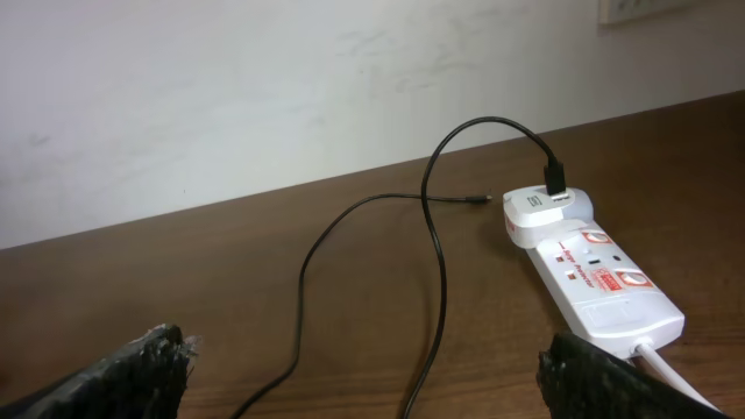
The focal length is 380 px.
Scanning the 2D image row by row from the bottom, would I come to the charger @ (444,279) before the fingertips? no
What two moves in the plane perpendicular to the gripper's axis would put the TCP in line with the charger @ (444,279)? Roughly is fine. right: 7 centimeters / down: 14 centimeters
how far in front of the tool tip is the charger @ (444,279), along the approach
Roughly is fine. 23 centimeters
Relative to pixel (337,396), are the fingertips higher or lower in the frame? higher
